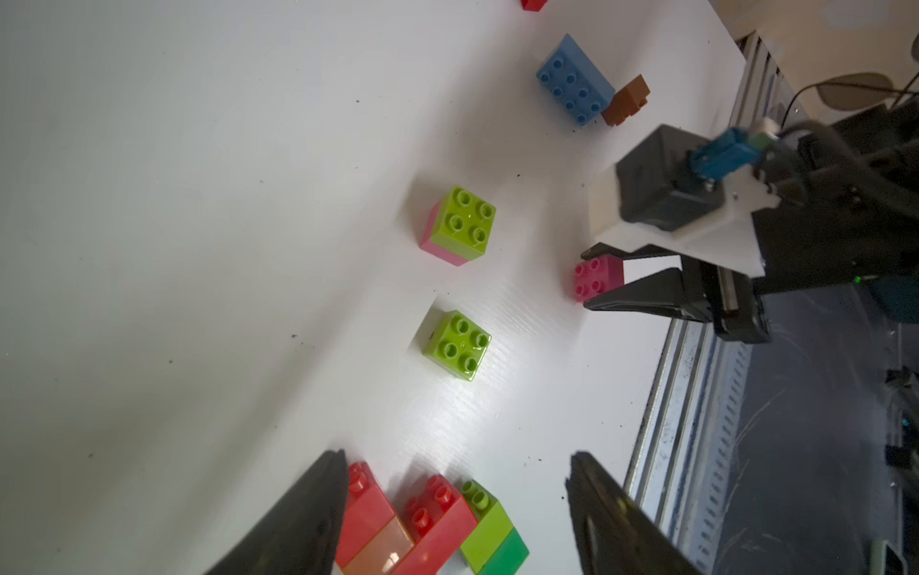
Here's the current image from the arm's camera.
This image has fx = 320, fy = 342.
The red lego brick at x=442, y=523 sits 17.2cm from the camera.
Looking through the camera, the pink brick at x=598, y=274 is about 25.5cm away.
In this image, the depth of the lime brick at x=457, y=346 is roughly 20.1cm.
